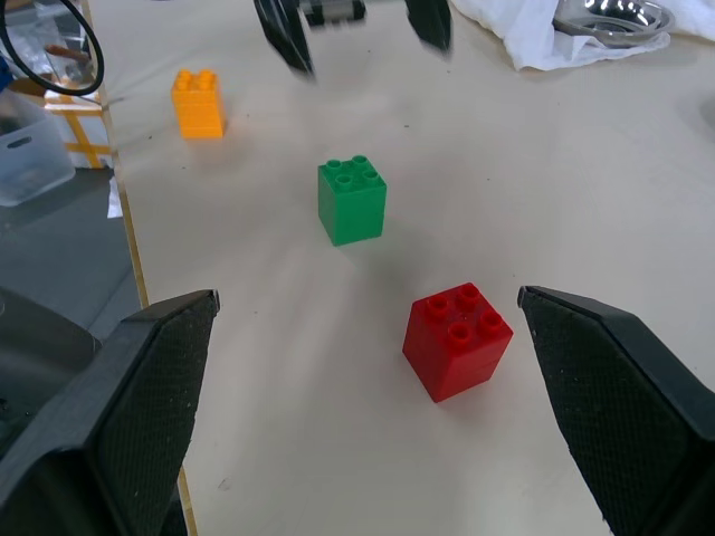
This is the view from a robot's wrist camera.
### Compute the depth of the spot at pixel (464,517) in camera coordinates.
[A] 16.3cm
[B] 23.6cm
[A]

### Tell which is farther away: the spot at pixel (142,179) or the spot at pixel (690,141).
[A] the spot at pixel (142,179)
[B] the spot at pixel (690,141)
[B]

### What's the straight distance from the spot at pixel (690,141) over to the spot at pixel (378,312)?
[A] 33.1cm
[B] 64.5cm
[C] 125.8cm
[A]

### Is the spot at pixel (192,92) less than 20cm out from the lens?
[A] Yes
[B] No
[B]

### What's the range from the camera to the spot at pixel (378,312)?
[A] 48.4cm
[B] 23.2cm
[B]

